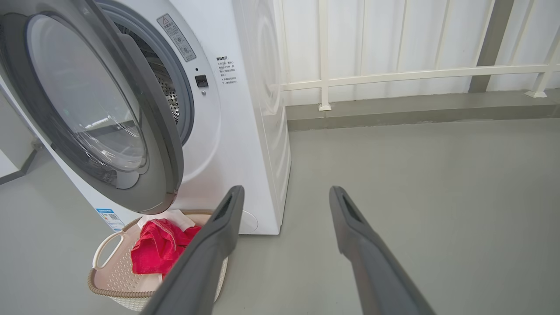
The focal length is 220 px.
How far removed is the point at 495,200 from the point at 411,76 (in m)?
0.818

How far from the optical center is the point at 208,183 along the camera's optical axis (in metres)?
0.541

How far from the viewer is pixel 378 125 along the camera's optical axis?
3.916 feet

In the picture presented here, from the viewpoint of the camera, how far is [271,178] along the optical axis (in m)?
0.553

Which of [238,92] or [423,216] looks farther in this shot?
[423,216]

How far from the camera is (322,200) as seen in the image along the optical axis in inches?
29.98

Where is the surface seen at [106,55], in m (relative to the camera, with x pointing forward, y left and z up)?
(0.254, 0.211, 0.146)

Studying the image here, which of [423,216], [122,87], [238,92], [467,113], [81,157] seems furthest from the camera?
[467,113]

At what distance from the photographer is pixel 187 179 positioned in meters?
0.543

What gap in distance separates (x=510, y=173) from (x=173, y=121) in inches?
42.13

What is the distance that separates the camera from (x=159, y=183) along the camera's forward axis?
0.371 metres

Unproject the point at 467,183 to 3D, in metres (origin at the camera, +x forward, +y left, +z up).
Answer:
(0.729, -0.650, -0.029)

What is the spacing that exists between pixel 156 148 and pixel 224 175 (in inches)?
8.33

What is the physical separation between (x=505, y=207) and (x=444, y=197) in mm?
163

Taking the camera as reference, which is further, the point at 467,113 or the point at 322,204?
the point at 467,113

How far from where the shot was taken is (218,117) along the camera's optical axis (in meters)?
0.451

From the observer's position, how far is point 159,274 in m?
0.576
